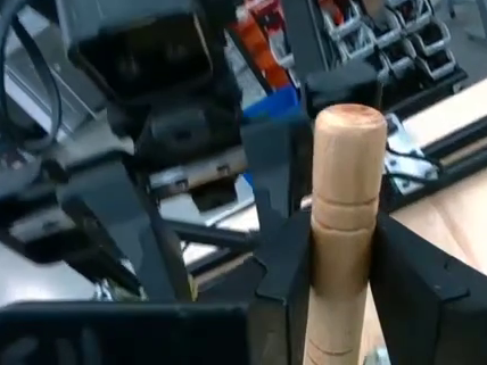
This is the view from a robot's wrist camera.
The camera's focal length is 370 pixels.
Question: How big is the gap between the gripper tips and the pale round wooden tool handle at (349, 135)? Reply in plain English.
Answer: Distance is 38 millimetres.

